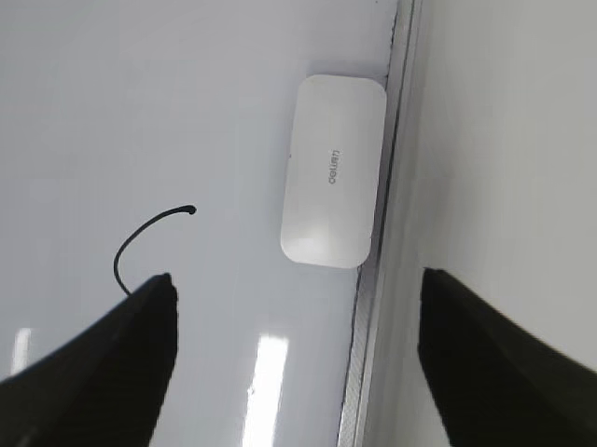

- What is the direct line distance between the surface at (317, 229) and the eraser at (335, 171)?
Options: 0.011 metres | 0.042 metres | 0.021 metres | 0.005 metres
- 0.042 metres
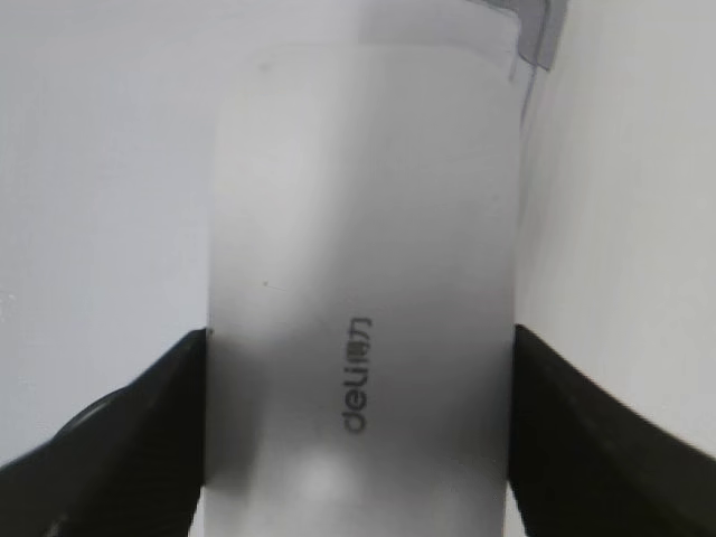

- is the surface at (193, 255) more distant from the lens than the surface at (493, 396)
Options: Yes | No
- Yes
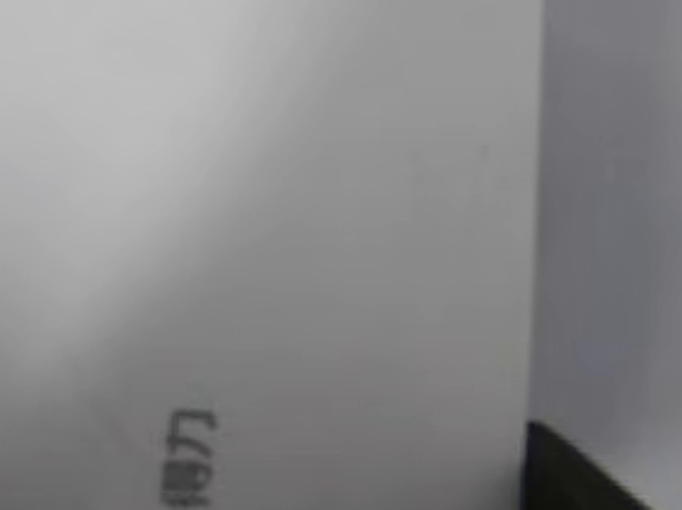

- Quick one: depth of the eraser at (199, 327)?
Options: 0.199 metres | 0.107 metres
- 0.107 metres
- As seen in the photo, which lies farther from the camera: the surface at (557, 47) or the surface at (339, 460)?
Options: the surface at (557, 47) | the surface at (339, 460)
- the surface at (557, 47)
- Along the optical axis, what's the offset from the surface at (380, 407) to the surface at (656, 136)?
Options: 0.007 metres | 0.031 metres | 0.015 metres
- 0.031 metres
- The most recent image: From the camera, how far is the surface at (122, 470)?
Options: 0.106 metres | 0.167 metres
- 0.106 metres
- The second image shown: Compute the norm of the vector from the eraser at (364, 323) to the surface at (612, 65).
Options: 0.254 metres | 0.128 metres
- 0.254 metres
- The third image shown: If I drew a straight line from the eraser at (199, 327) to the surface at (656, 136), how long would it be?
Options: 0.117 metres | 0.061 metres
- 0.061 metres
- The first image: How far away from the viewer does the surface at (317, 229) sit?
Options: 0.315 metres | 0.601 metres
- 0.315 metres
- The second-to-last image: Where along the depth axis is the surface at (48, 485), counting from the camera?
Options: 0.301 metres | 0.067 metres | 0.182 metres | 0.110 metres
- 0.067 metres
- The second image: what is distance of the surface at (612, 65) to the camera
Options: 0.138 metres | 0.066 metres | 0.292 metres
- 0.292 metres
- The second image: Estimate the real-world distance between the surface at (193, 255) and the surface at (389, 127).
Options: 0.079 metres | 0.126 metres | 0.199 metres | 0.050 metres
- 0.199 metres
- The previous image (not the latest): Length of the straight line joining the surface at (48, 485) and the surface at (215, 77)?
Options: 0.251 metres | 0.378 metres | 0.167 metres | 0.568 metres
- 0.251 metres
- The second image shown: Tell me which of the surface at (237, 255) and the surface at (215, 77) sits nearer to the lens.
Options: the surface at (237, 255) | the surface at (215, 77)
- the surface at (237, 255)
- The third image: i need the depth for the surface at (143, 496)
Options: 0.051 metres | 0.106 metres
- 0.106 metres
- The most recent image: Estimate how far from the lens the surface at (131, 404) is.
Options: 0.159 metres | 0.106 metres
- 0.106 metres
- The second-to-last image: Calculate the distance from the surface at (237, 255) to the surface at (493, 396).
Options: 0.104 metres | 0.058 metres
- 0.058 metres
